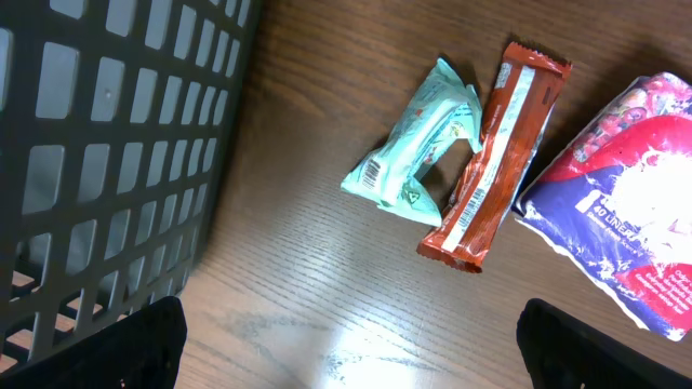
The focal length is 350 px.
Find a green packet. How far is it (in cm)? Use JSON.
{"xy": [440, 118], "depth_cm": 23.9}
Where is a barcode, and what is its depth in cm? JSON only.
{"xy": [471, 209], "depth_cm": 26.1}
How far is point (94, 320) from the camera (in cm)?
18.2
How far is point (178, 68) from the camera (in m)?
0.186
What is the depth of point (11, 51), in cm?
10.1
